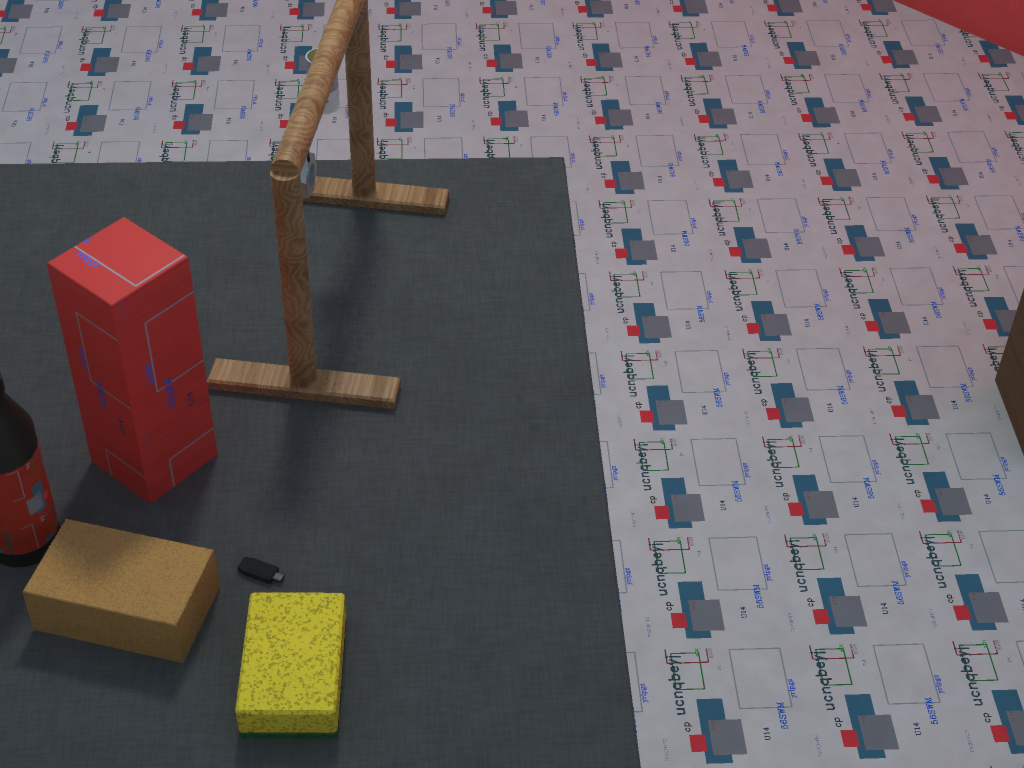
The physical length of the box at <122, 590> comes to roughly 12.6 centimeters.
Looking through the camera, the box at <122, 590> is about 117.1 centimeters away.
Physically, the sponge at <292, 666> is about 10.8 centimeters in length.
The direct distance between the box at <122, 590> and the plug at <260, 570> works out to 11.1 centimeters.
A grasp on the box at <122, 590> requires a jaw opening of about 8.3 centimeters.
